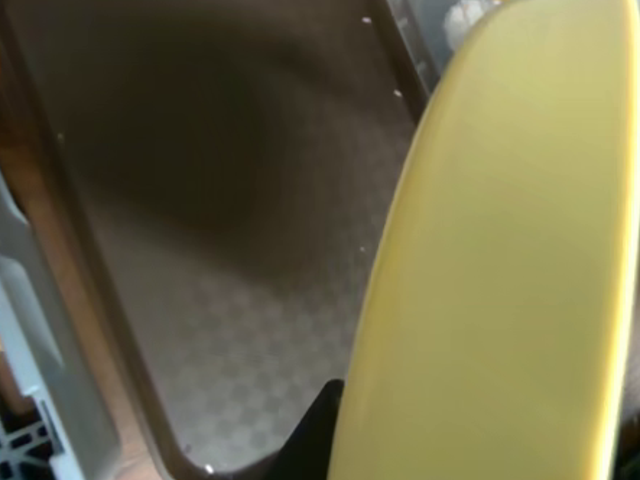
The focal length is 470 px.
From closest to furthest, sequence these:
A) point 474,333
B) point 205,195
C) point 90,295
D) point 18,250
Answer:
point 474,333, point 18,250, point 90,295, point 205,195

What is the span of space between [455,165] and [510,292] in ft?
0.069

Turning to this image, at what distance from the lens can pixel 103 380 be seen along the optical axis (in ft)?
1.017

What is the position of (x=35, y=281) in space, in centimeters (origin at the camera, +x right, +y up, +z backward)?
(-15.3, -2.2, -27.3)

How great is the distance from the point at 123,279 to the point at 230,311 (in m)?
0.072

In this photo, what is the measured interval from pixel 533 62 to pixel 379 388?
5.7cm

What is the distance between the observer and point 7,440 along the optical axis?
280 mm

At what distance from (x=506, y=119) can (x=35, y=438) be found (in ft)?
1.033

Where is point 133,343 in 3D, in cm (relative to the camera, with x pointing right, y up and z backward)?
(-12.0, -6.7, -31.9)

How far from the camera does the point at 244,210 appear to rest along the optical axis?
35.8cm

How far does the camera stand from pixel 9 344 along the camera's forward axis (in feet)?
0.714

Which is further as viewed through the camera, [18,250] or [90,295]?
[90,295]

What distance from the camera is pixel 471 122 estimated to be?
7.1 centimetres

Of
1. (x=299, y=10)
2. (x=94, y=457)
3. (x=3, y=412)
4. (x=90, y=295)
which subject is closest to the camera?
(x=94, y=457)

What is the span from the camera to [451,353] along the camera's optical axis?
60 millimetres

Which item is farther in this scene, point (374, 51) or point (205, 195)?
point (374, 51)

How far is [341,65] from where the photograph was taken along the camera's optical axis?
40.8cm

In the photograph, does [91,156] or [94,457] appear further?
[91,156]

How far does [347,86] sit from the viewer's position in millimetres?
405

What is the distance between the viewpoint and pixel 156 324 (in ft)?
1.069

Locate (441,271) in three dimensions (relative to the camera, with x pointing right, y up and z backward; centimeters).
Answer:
(1.7, -0.4, -6.4)

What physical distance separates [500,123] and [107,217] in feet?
1.014
